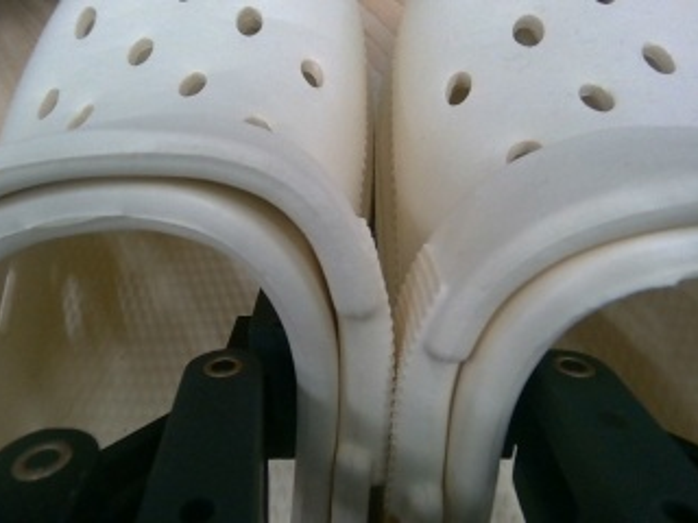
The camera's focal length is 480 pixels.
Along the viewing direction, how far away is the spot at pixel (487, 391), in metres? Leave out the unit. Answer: 0.068
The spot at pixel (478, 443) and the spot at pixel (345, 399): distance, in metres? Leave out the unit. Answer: 0.021
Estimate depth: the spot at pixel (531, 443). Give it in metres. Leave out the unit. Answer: 0.067
